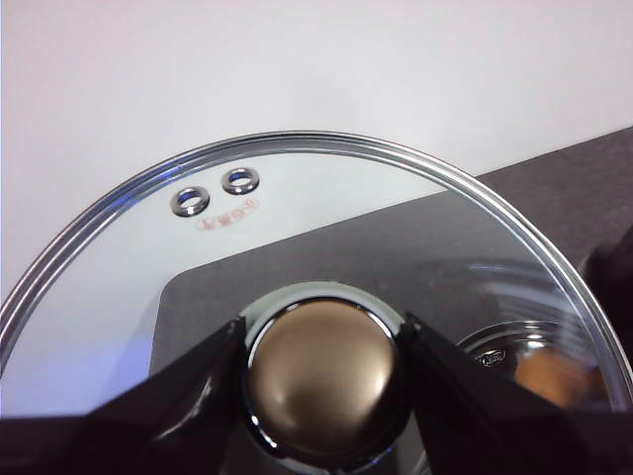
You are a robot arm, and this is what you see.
Measure the lid located at column 326, row 209 to the spot at column 150, row 151, straight line.
Options: 49.7cm | 30.5cm

30.5cm

Which one's further back, the lid located at column 326, row 209 or the spot at column 73, row 443?
Options: the lid located at column 326, row 209 | the spot at column 73, row 443

the lid located at column 326, row 209

quick q: the spot at column 502, row 167 under 140cm from the cam?
Options: Yes | No

Yes

